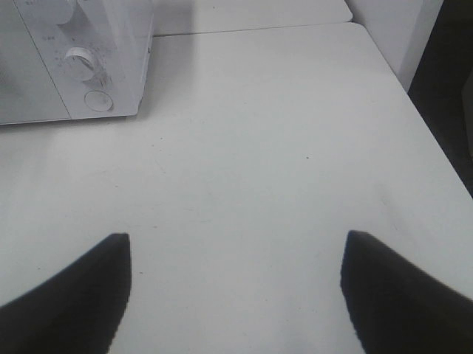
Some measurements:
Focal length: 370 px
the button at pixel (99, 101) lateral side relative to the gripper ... left
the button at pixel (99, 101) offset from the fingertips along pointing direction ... 403 mm
